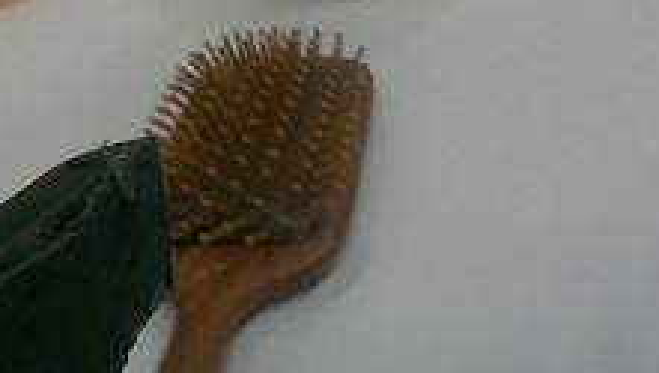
Which is nearer to us in this shot, point [562, 225] or point [61, 296]?
=> point [61, 296]
Which is nearer to us in this shot, point [582, 237] or point [76, 362]?
=> point [76, 362]
Which is nearer to us in this shot, point [84, 22] or point [517, 168]?
=> point [517, 168]
Say the depth of point [317, 249]. (Unit: meters)
=> 0.225
How far would I have to move to get from point [84, 22] to point [61, 296] in a straight line, in meters?
=> 0.362
